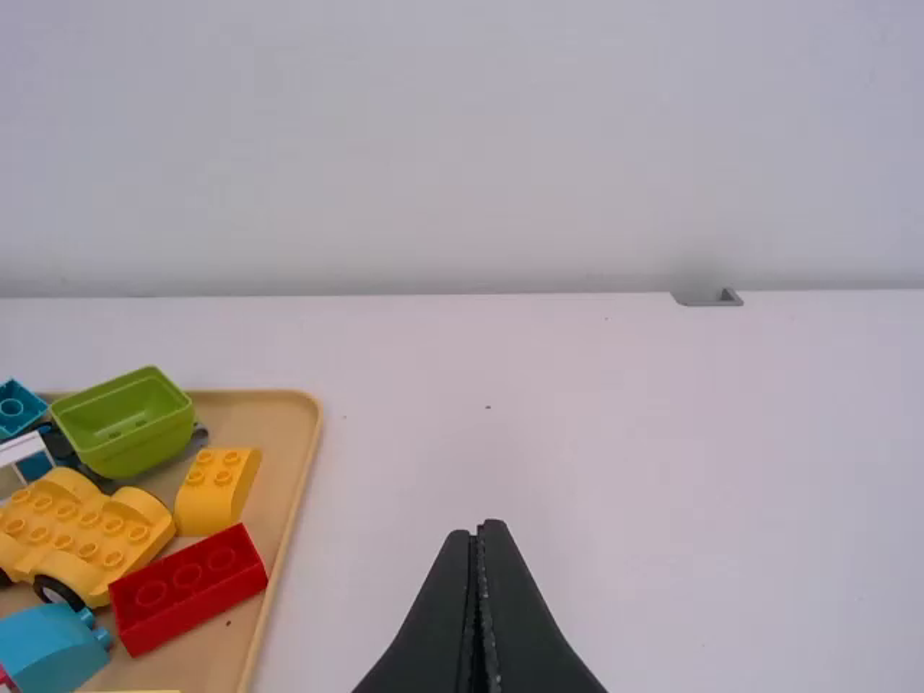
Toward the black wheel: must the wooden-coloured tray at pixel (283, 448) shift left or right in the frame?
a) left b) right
a

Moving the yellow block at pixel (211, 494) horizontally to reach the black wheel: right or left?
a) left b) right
a

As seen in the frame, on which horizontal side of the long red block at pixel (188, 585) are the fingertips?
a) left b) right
b

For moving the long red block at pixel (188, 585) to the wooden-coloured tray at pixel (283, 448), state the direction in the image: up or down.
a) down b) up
b

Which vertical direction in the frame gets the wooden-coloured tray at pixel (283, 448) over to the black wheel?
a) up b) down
b

